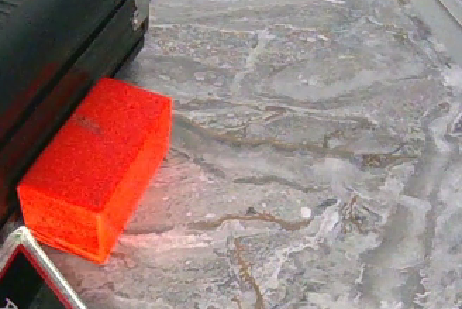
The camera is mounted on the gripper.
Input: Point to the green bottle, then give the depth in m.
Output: I can't answer that: there isn't a green bottle in the photo.
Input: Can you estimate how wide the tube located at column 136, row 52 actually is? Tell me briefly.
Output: I don't see any tube in this image.
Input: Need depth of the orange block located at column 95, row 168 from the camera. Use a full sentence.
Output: Judging by eye, the orange block located at column 95, row 168 is 0.177 m from the camera.
